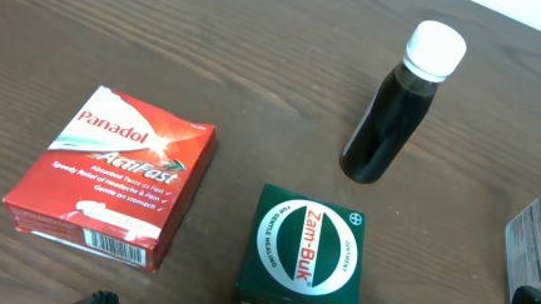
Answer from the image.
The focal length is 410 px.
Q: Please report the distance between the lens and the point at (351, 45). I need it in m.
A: 0.390
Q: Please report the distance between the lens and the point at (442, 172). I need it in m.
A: 0.309
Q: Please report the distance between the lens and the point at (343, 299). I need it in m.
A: 0.200
